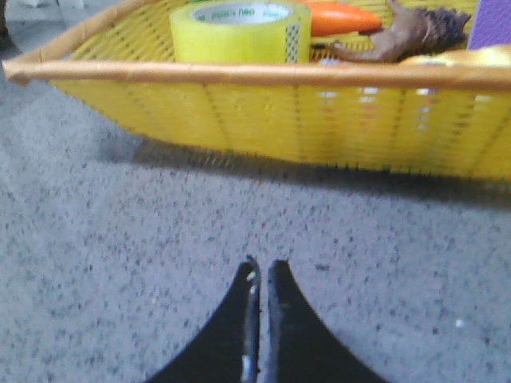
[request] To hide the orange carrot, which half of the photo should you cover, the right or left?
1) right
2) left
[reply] 1)
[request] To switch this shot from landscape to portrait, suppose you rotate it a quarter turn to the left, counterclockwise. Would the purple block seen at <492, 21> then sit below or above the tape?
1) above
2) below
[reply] 1)
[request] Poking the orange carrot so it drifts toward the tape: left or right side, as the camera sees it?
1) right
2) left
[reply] 1)
